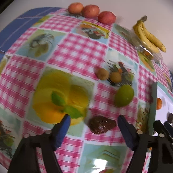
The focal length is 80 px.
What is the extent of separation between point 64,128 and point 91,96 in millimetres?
89

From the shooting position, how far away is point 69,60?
17.7 cm

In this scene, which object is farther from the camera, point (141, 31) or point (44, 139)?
point (141, 31)

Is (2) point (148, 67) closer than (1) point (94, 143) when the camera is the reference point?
No

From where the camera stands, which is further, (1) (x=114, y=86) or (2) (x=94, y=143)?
(1) (x=114, y=86)

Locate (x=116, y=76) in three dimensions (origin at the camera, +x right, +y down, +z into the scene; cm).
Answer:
(6.5, -2.3, 17.0)

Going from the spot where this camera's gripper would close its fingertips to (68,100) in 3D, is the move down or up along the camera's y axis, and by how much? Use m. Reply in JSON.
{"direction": "up", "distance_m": 0.020}

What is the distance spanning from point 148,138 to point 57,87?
16.3 centimetres

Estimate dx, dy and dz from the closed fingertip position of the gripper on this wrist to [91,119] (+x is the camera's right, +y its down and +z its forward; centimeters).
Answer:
(-0.2, 1.6, 2.1)

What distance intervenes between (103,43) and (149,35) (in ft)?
0.753

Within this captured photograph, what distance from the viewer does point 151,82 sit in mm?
227

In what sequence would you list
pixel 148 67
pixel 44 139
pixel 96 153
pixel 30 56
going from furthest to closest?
pixel 148 67 → pixel 30 56 → pixel 96 153 → pixel 44 139

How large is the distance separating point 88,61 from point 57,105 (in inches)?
4.77

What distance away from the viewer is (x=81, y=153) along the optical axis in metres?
0.118

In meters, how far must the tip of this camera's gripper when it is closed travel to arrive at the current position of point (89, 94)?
0.047

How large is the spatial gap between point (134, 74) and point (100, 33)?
6.95 inches

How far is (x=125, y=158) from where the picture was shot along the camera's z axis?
128 millimetres

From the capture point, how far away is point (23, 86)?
13.4 centimetres

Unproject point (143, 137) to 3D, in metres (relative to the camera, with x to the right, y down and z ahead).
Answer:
(0.056, 0.049, 0.054)

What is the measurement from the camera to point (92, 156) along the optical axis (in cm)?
11.9

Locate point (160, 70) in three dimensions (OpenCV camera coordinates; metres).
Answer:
(0.388, -0.098, 0.297)

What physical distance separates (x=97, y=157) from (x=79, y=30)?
0.343 metres

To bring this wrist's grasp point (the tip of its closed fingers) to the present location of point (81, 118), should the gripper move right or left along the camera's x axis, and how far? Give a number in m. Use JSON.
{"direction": "left", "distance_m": 0.020}

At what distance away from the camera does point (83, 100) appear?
156mm

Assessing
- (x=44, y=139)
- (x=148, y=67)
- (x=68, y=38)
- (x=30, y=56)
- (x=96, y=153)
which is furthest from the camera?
(x=148, y=67)

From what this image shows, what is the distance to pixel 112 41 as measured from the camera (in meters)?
0.235

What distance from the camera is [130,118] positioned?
16.7cm
